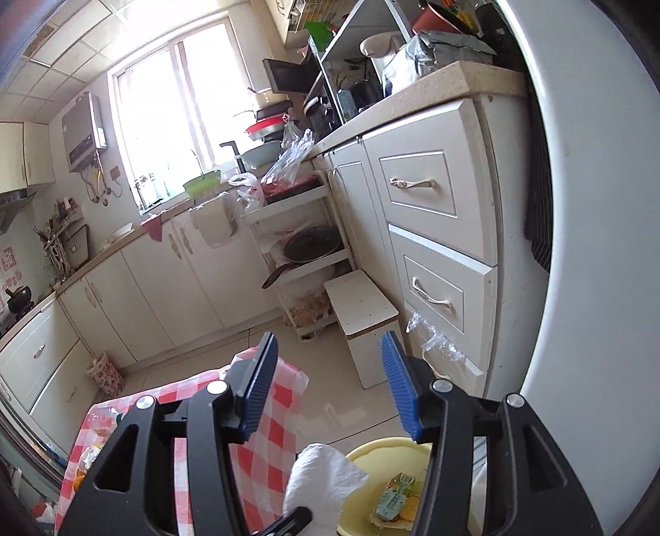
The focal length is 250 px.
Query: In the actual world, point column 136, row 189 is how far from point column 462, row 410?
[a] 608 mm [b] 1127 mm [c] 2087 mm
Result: [c]
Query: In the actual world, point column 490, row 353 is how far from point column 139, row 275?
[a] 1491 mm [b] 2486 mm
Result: [a]
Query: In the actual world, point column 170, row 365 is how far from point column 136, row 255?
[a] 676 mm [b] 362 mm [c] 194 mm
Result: [a]
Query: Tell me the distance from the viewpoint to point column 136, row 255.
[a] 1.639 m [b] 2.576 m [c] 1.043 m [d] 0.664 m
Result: [c]
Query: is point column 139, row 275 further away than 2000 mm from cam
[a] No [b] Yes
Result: [a]
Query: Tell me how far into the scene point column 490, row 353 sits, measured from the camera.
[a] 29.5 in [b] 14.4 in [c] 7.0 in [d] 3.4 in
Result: [b]
